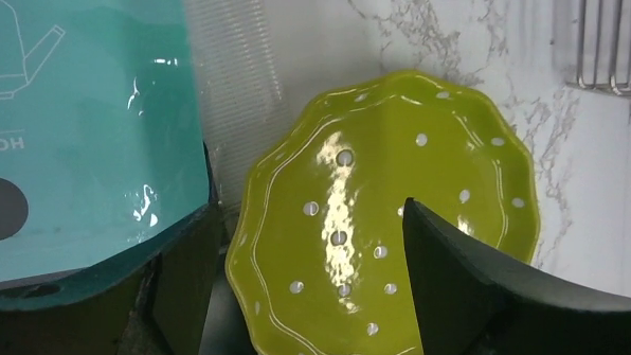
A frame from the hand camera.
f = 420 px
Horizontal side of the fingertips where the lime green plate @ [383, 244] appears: right
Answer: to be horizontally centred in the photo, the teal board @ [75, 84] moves right.
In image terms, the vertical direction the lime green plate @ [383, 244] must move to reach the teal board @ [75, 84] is up.
